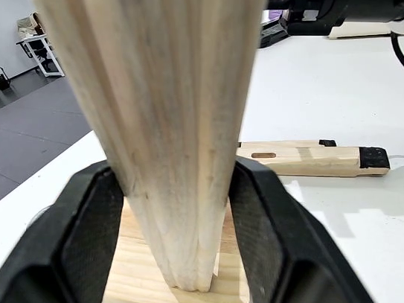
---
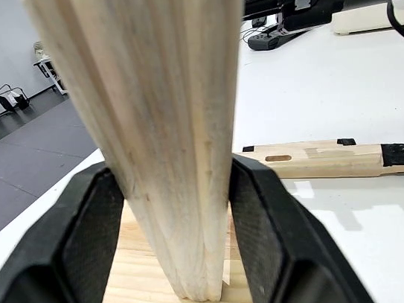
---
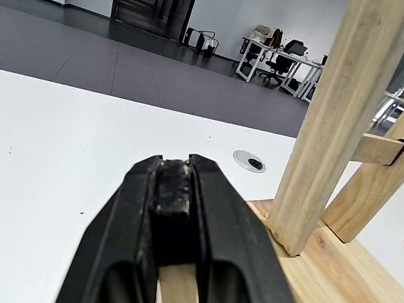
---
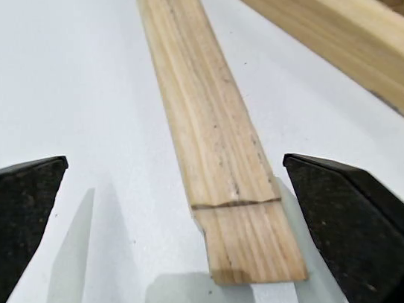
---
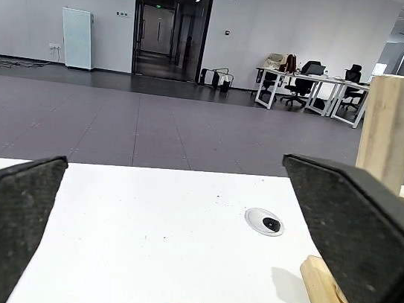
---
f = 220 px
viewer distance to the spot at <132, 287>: 22.9 cm.
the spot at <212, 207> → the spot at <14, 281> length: 33.1 cm.
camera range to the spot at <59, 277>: 22.3 cm.
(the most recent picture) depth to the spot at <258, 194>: 44.8 cm.
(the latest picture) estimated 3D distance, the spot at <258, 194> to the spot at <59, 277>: 34.4 cm.
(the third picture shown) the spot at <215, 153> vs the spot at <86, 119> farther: The spot at <215, 153>.
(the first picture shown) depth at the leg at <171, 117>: 6.2 cm.
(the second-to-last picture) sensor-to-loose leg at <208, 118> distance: 11.5 cm.
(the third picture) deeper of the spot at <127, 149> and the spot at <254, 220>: The spot at <127, 149>.
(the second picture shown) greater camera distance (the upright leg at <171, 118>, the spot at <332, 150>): The spot at <332, 150>.
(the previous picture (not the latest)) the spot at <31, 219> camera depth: 7.3 cm.
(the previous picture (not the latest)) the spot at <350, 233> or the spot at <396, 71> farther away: The spot at <396, 71>.
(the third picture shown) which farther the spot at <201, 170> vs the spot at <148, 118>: The spot at <148, 118>.
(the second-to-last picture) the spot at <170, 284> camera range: 9.6 cm.
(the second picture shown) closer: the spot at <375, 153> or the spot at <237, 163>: The spot at <237, 163>.
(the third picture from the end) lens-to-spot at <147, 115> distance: 40.6 cm.
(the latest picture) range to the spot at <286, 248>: 32.6 cm.
